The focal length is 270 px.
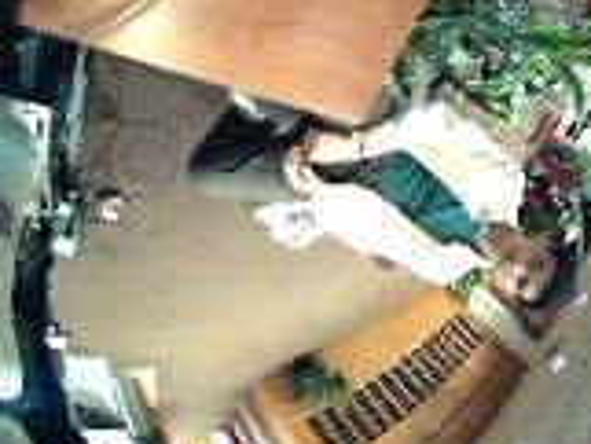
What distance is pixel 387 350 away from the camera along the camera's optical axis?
4.653m

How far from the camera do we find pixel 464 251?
743 millimetres

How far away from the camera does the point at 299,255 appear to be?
222.9cm

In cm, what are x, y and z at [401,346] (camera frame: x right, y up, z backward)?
(172.2, -229.8, -469.7)

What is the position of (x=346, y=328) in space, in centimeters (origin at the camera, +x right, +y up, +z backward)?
(75.1, -173.2, -448.4)

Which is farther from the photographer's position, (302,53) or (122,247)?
(122,247)

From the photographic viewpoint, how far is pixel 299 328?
11.157 feet

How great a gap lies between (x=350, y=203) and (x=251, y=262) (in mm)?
1342

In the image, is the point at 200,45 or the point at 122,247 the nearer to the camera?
the point at 200,45

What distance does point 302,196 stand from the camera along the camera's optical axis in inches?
32.24

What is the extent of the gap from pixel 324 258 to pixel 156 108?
1.846 meters

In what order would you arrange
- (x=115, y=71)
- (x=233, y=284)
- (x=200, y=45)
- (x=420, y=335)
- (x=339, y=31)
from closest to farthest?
1. (x=200, y=45)
2. (x=339, y=31)
3. (x=115, y=71)
4. (x=233, y=284)
5. (x=420, y=335)

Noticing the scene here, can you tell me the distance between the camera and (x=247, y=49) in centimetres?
29.2

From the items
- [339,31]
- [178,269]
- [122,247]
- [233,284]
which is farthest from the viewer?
[233,284]

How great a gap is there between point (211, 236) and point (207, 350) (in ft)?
5.471

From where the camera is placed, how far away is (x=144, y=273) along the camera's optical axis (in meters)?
1.627

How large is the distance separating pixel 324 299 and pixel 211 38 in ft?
10.036

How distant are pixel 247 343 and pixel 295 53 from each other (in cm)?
314.1

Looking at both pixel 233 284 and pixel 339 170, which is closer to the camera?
pixel 339 170

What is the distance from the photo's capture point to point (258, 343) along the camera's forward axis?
124.02 inches

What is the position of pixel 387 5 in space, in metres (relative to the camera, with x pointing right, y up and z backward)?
(0.130, 0.315, -0.305)

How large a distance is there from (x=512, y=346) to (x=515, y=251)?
20.490 feet

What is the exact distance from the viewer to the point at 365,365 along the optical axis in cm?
449.8
